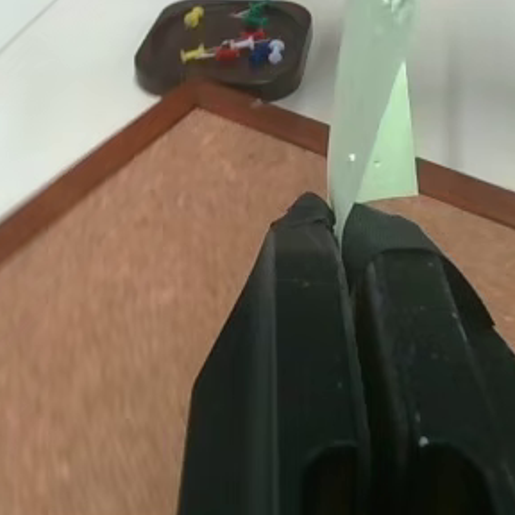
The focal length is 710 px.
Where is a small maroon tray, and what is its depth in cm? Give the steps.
Location: (170, 63)
Opposite edges: (142, 44), (307, 52)
Size in the image = √((307 − 142)² + (52 − 44)²) = 165 px
Real size ≈ 8.7 cm
Depth = focal length × real size ÷ size in the image = 710 × 8.7 ÷ 165 = 37.4 cm
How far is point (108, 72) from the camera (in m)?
0.354
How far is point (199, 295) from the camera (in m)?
0.241
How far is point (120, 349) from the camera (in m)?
0.226
